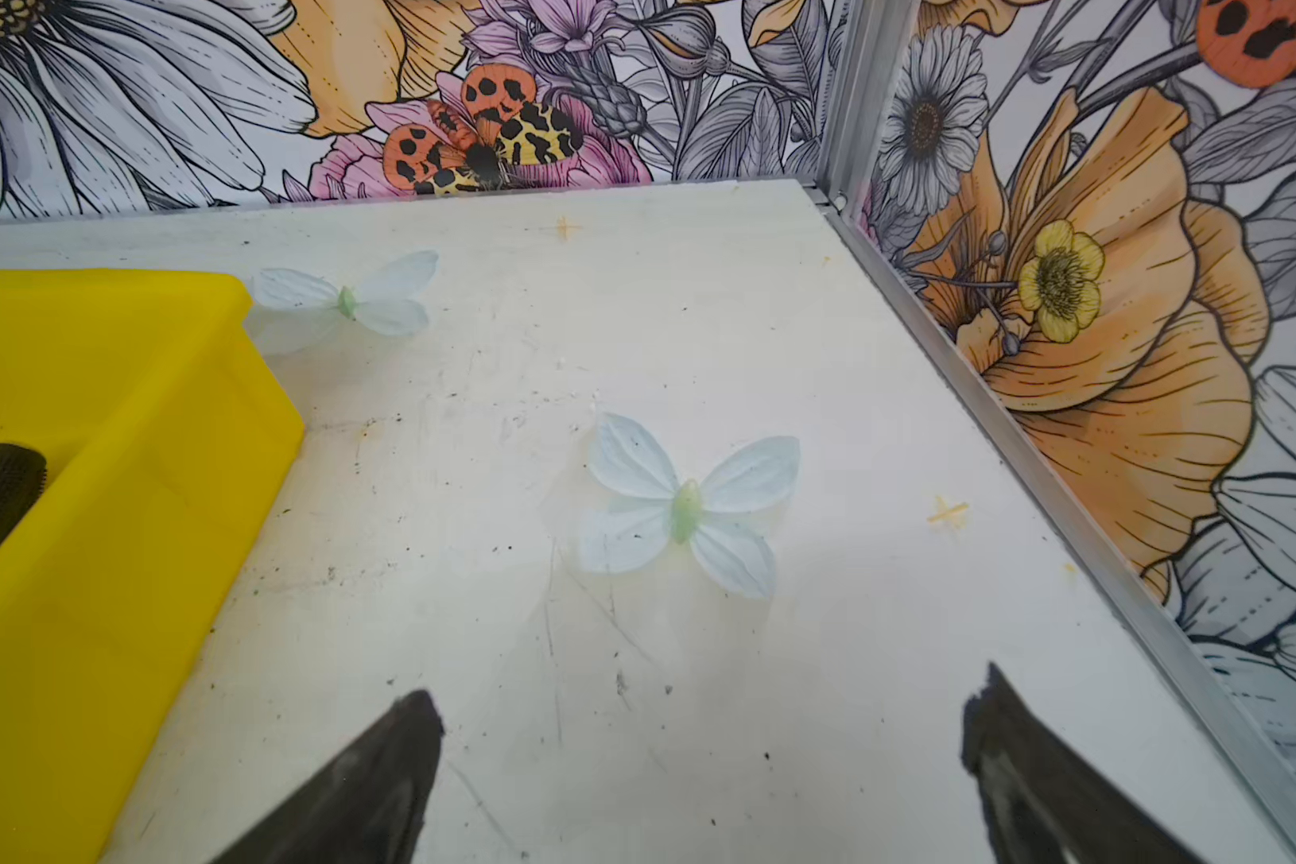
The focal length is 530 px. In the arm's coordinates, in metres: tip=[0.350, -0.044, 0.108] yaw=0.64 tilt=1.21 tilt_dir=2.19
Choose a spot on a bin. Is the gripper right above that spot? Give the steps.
Bin: pixel (121, 421)
Where the gripper would land: (682, 808)
Gap right in the image ~ -0.169 m
Gap up in the image ~ 0.079 m
Image right, in the arm's axes = (cos(yaw), sin(yaw)) = (cos(0.64), sin(0.64)) = (0.802, 0.597)
Image up, in the arm's axes = (-sin(yaw), cos(yaw)) = (-0.597, 0.802)
Move = gap right * image right + gap up * image up = -0.169 * (0.802, 0.597) + 0.079 * (-0.597, 0.802) = (-0.183, -0.038) m
Goal = tip + move = (0.350, -0.044) + (-0.183, -0.038) = (0.167, -0.082) m
Length of the move = sqrt((-0.183)**2 + (-0.038)**2) = 0.187 m
Lined up (within 0.02 m)? 0.187 >= 0.02, so no
